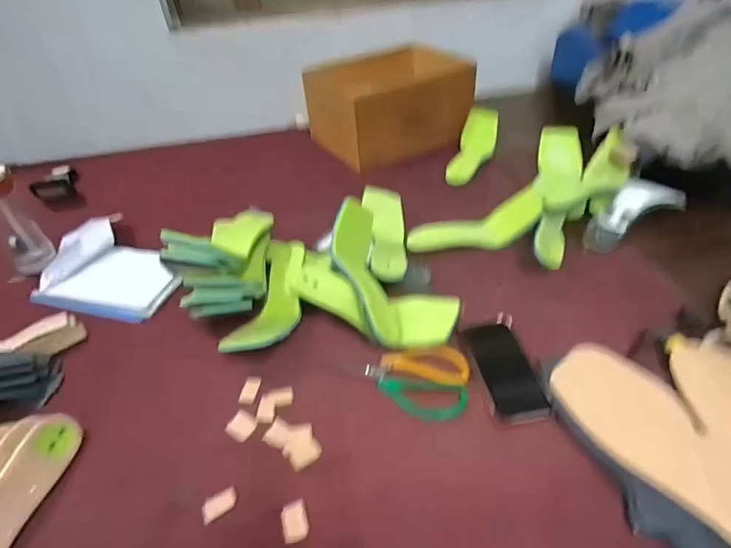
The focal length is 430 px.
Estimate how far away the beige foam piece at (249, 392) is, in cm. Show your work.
Edges: (255, 377), (244, 404)
Real size ≈ 3.8 cm
Apparent size = √((255 - 244)² + (404 - 377)²) = 29 px
Distance from the camera = focal length · real size / apparent size = 430 · 3.8 / 29 = 56.3 cm
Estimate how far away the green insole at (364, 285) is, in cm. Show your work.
Edges: (348, 196), (384, 347)
Real size ≈ 22.2 cm
Apparent size = √((384 - 348)² + (347 - 196)²) = 155 px
Distance from the camera = focal length · real size / apparent size = 430 · 22.2 / 155 = 61.6 cm
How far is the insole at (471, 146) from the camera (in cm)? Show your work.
Edges: (491, 109), (458, 186)
Real size ≈ 18.7 cm
Apparent size = √((491 - 458)² + (186 - 109)²) = 84 px
Distance from the camera = focal length · real size / apparent size = 430 · 18.7 / 84 = 95.7 cm
